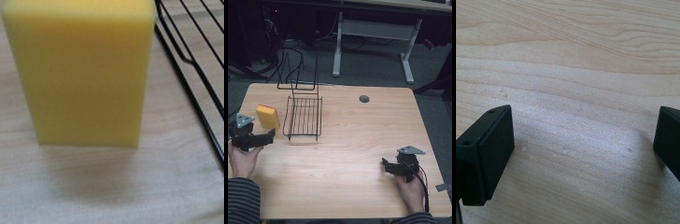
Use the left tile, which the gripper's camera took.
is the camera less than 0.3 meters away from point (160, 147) yes
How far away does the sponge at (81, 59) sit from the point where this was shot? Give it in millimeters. around 160 millimeters
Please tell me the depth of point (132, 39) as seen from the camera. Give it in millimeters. around 149 millimeters
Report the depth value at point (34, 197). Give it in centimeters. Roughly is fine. around 20 centimeters
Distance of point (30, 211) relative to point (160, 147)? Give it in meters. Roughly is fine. around 0.09 meters
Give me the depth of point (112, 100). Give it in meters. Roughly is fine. around 0.18 meters
